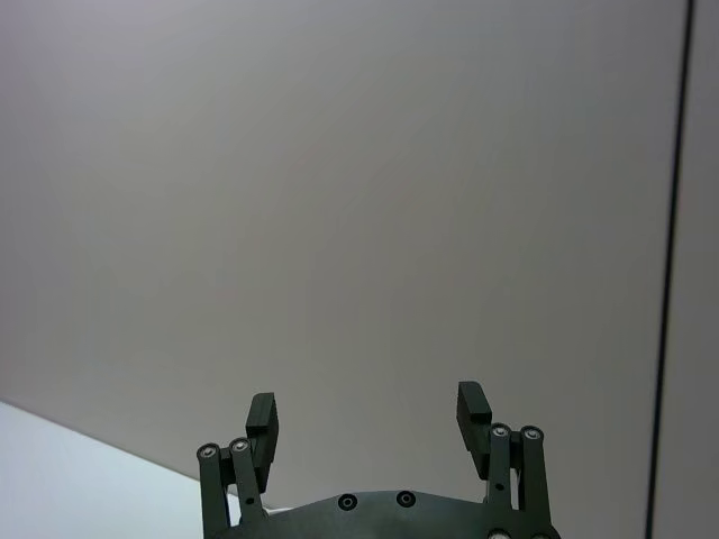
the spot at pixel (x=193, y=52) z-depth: 0.450 m
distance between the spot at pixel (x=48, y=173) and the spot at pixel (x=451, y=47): 0.556 m
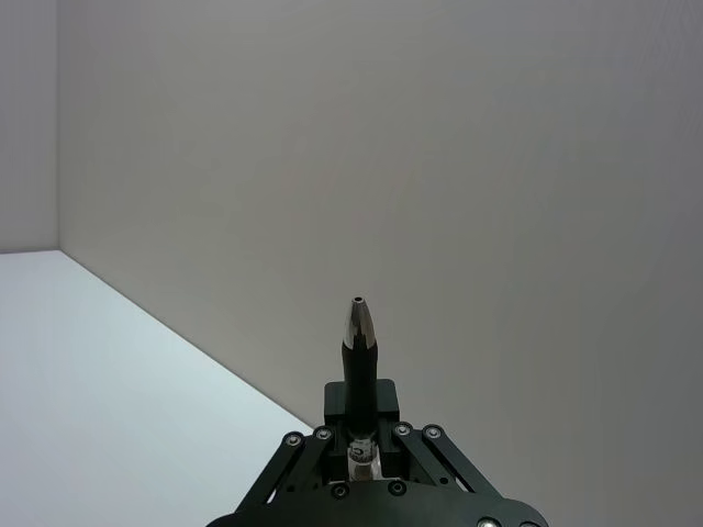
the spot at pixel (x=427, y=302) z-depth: 0.336 m
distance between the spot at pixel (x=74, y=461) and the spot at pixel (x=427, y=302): 0.301 m
